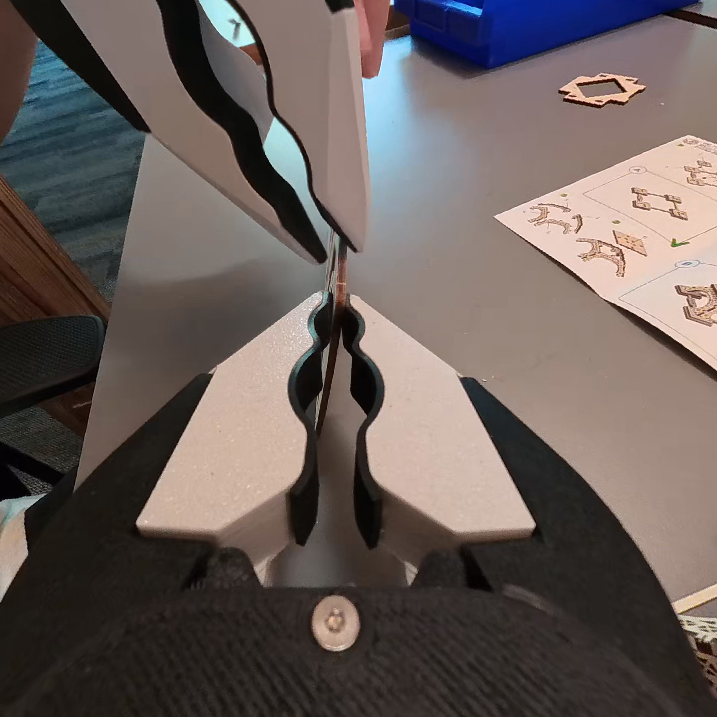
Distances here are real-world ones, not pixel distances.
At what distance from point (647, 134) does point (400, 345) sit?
1.084 ft

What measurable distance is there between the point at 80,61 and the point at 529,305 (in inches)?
8.38

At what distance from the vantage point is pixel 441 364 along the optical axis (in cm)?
10.0

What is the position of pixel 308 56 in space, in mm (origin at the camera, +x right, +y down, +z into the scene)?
(-12, -73, 95)

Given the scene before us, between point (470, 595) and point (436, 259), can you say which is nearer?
point (470, 595)

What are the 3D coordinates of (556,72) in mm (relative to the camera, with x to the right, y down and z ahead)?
(190, -278, 396)

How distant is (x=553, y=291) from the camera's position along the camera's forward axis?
22.9 centimetres

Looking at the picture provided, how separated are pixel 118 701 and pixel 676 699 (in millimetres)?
61

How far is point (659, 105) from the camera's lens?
0.332 m

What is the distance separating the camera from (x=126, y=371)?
0.233 m

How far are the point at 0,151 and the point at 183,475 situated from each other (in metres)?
3.856

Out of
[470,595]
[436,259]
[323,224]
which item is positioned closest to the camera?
[470,595]

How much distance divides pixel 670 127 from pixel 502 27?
0.626ft

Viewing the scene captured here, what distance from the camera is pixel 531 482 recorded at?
0.243ft

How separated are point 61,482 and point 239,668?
34.7cm

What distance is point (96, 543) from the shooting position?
61 millimetres

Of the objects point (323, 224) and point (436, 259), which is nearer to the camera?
point (436, 259)

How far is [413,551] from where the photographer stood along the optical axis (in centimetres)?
7.4

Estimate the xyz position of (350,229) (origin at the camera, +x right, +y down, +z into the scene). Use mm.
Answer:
(-3, -41, 128)

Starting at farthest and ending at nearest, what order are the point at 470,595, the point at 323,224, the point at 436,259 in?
1. the point at 323,224
2. the point at 436,259
3. the point at 470,595

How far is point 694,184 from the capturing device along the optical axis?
0.873 ft

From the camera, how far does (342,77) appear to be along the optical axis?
9.9 centimetres
